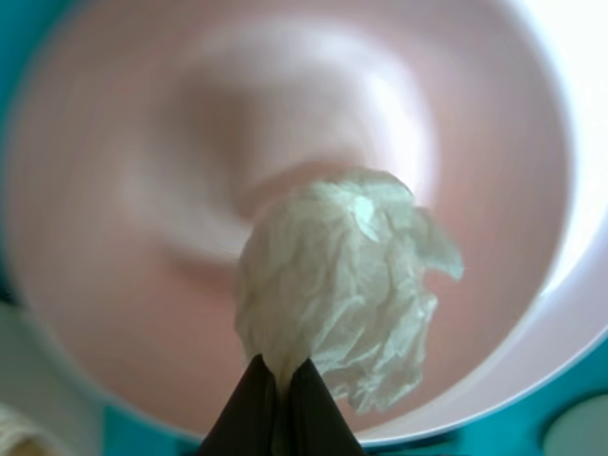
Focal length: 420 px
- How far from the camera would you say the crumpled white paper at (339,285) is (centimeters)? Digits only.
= 10.6
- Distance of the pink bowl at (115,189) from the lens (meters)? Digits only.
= 0.123
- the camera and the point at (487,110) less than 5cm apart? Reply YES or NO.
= NO
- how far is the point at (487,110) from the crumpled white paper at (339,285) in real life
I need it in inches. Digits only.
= 2.8
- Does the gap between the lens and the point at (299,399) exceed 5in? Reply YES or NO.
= NO
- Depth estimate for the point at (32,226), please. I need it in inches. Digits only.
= 4.7
